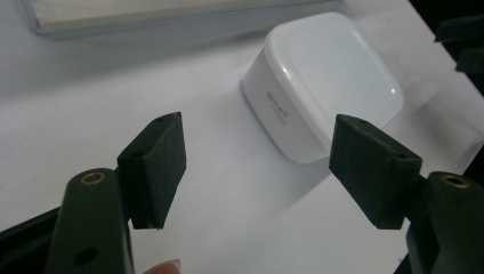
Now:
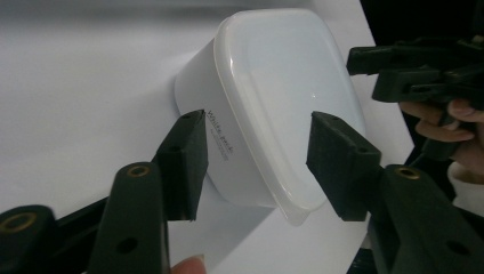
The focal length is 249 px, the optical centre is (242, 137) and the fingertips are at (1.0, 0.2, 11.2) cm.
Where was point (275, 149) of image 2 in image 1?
[316, 107]
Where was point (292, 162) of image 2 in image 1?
[331, 116]
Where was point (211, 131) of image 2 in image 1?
[271, 106]
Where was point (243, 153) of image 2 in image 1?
[296, 115]
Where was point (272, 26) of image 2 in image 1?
[304, 30]
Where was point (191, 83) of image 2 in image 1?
[254, 79]
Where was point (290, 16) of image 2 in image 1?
[318, 20]
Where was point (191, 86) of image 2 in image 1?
[254, 81]
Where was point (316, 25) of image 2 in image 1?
[342, 22]
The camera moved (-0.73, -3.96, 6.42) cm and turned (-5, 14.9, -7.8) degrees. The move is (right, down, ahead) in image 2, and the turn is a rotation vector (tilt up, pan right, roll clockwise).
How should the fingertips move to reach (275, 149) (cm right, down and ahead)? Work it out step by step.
In image 1: (316, 107)
Lens distortion: small
With the camera's turn undone = (316, 107) rotated by (5, -14.9, 7.8) degrees = (255, 92)
Shift in y = 92 − 149 = -57 px
Pixels from centre = 92 − 137 = -45 px
Depth = (focal length × move down − pixels from centre × move ahead) / shift = (249 × (-3.96) − (-45) × 6.42) / (-57) = (-986.04 − (-288.9)) / (-57) = -697.14 / (-57) = 12.2 cm
Right of the camera = (x − centre x) × depth / focal length = (275 − 242) × 12.2 / 249 = 1.6 cm
Down from the camera = (y − centre y) × depth / focal length = (149 − 137) × 12.2 / 249 = 0.6 cm
Offset = (right, down, depth) − fingertips = (1.6, 0.6, 12.2) − (1.0, 0.2, 11.2) = (0.6, 0.4, 1.0) cm
Would the fingertips close on that exact spot? maybe
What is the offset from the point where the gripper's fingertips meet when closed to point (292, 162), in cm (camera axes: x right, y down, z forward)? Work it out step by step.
In image 1: (331, 116)
Lens distortion: small
With the camera's turn undone = (331, 116) rotated by (5, -14.9, 7.8) degrees = (267, 103)
Shift in y = 103 − 162 = -59 px
Pixels from centre = 103 − 137 = -34 px
Depth = (focal length × move down − pixels from centre × move ahead) / shift = (249 × (-3.96) − (-34) × 6.42) / (-59) = (-986.04 − (-218.28)) / (-59) = -767.76 / (-59) = 13.0 cm
Right of the camera = (x − centre x) × depth / focal length = (292 − 242) × 13.0 / 249 = 2.6 cm
Down from the camera = (y − centre y) × depth / focal length = (162 − 137) × 13.0 / 249 = 1.3 cm
Offset = (right, down, depth) − fingertips = (2.6, 1.3, 13.0) − (1.0, 0.2, 11.2) = (1.6, 1.1, 1.8) cm
Would the fingertips close on that exact spot? maybe
